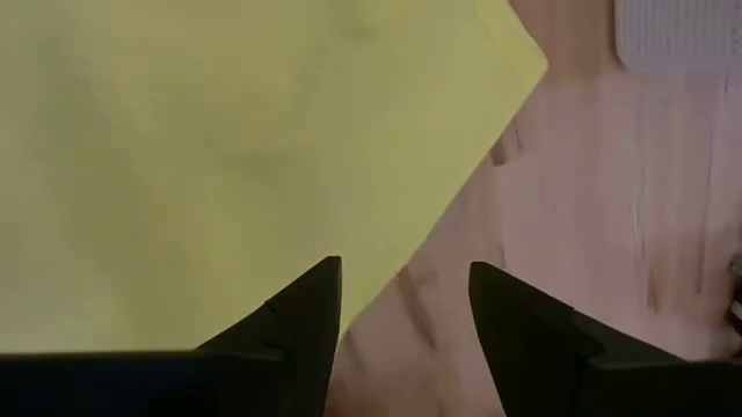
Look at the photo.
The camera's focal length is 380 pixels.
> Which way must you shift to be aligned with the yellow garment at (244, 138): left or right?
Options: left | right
left
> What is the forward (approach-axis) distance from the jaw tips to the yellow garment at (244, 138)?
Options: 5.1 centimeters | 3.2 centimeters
5.1 centimeters
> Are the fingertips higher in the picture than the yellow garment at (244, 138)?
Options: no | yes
no
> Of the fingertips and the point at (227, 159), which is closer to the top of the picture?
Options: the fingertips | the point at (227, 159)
the point at (227, 159)
